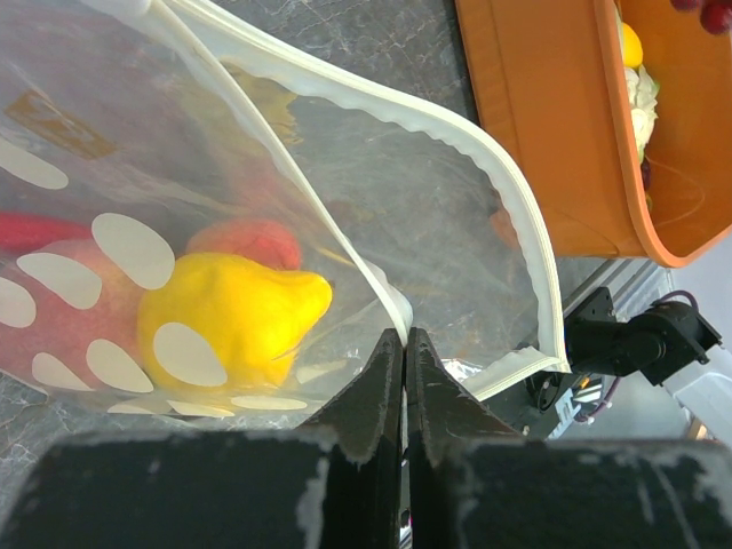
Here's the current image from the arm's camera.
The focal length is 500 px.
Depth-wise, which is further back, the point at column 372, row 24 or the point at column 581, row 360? point at column 581, row 360
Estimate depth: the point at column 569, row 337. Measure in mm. 560
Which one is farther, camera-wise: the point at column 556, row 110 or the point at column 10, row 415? point at column 556, row 110
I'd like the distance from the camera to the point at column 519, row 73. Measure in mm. 424
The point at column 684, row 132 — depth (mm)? 537
